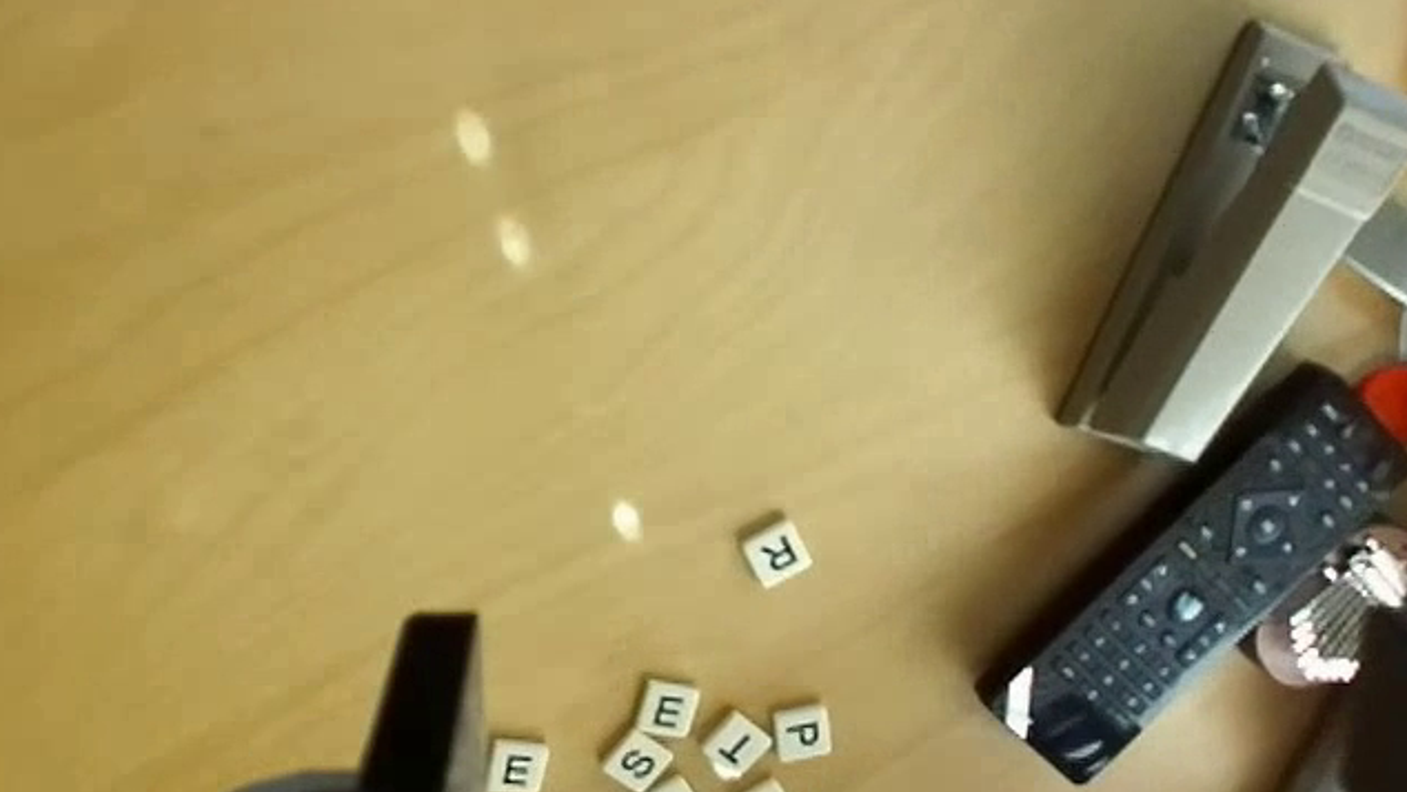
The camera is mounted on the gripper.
longest extent of the black remote: 161 mm
